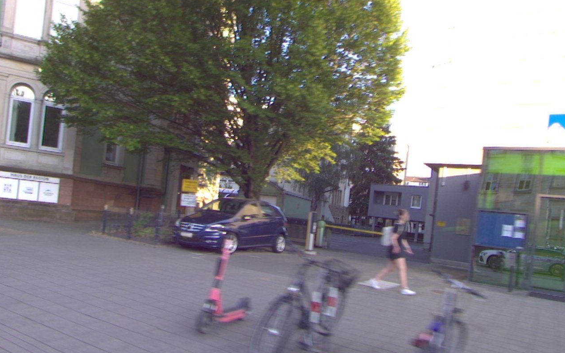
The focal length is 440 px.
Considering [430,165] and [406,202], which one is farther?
[406,202]

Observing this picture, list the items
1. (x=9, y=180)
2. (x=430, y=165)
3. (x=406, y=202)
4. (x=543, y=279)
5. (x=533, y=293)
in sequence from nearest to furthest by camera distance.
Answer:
1. (x=533, y=293)
2. (x=543, y=279)
3. (x=9, y=180)
4. (x=430, y=165)
5. (x=406, y=202)

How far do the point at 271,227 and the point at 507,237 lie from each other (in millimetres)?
6758

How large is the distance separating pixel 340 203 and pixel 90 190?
4628cm

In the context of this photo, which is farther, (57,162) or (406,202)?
(406,202)

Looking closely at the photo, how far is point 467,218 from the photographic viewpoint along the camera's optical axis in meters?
17.5

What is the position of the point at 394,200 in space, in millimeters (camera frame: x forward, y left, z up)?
(57308, -14496, -3139)

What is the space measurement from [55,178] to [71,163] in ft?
2.61

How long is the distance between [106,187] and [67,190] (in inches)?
136

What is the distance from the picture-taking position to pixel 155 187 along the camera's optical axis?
73.8ft

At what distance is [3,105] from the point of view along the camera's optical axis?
16138 mm

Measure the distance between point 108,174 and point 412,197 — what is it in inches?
1526

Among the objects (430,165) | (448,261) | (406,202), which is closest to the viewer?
(448,261)

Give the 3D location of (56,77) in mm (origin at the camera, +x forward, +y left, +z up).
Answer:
(13415, 6831, 2851)

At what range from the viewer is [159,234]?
1361cm

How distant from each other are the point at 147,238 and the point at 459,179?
40.2 ft

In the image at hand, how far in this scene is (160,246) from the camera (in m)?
12.4

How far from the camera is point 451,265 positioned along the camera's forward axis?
1752 cm

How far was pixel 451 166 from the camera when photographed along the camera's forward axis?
18.0 meters

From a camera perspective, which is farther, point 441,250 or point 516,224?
point 441,250

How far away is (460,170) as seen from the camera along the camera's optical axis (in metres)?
17.9

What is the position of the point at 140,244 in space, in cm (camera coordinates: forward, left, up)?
(1237, 406, -189)

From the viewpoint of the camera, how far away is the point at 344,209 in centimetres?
6386
